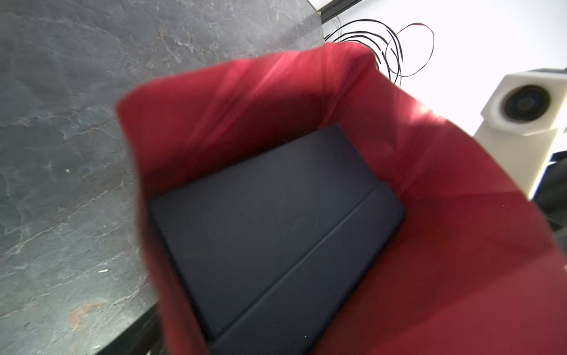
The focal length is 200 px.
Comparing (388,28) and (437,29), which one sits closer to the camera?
(437,29)

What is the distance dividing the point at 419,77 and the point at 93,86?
695 millimetres

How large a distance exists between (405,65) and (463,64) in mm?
130

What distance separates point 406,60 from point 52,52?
709 millimetres

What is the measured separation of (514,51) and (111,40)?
0.756 metres

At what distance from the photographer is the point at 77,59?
149 mm

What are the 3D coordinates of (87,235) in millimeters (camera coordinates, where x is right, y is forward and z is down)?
(-141, 143, 38)

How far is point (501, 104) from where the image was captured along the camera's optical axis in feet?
0.429

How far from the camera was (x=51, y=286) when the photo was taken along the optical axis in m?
0.127

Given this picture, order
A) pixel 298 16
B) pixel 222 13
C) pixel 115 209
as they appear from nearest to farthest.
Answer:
pixel 115 209
pixel 222 13
pixel 298 16

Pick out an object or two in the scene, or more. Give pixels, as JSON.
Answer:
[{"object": "navy box", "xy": [276, 230]}]

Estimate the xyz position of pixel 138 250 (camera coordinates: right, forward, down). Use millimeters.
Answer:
(-120, 167, 56)

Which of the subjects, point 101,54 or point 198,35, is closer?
point 101,54

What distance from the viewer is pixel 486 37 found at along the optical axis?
0.474m

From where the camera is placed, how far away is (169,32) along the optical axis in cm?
21.0

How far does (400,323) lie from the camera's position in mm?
74

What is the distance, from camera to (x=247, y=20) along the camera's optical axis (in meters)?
0.319

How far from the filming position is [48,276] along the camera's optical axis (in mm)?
126
